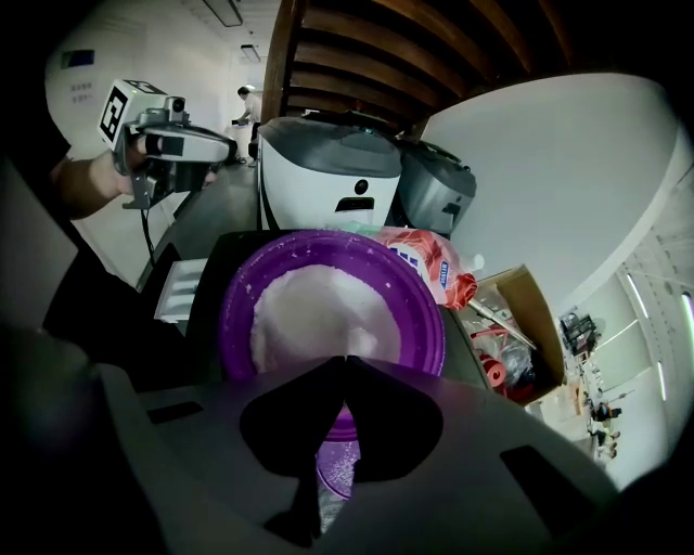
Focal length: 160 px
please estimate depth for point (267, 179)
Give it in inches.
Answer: 20.4
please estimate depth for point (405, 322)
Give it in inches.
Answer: 6.4
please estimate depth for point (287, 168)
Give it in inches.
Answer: 16.2
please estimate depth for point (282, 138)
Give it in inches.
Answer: 15.1
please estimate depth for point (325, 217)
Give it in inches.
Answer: 21.3
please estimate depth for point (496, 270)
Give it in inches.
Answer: 34.9
